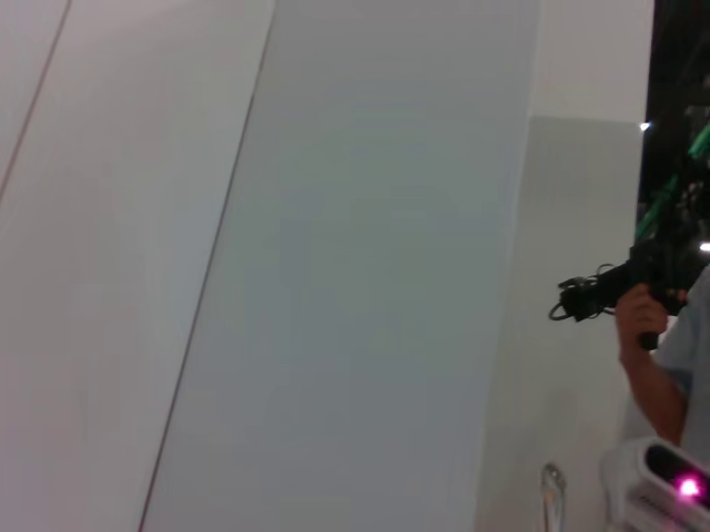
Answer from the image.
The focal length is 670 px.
what depth is pixel (432, 217) at
Give it in centimetres. 88.3 centimeters.
Between pixel (687, 364) and pixel (125, 36), which is nearer the lens? Pixel (125, 36).
Tell me how far into the scene pixel (365, 218) sits, measured from the camera. Give it in centimetres. 88.8 centimeters.
Tell me how far into the scene pixel (322, 147) sits, measured from the camera. Give it in centimetres. 91.6 centimeters.
